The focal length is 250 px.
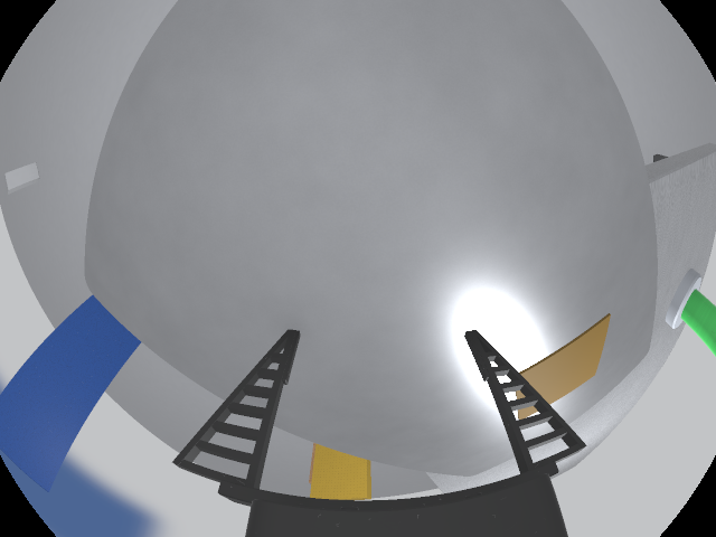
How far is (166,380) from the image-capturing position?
5.012 feet

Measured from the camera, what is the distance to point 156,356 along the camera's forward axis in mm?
1380

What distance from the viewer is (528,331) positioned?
5.52 inches

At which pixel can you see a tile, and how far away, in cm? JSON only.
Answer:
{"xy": [566, 366], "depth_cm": 16.0}

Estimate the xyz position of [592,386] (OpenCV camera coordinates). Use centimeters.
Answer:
(29.7, 14.9, 19.3)

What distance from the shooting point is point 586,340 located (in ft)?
0.48

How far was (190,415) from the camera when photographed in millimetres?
1788

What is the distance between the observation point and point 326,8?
64 mm

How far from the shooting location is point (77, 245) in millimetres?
961

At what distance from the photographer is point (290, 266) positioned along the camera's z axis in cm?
11.9
